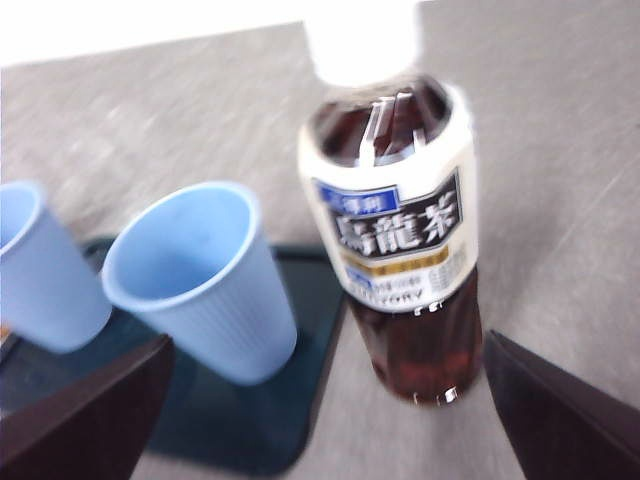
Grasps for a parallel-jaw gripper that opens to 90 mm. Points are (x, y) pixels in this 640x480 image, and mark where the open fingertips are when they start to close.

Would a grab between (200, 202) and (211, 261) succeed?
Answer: Yes

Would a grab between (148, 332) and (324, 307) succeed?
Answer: No

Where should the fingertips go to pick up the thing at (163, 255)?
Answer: [[127, 321], [284, 240]]

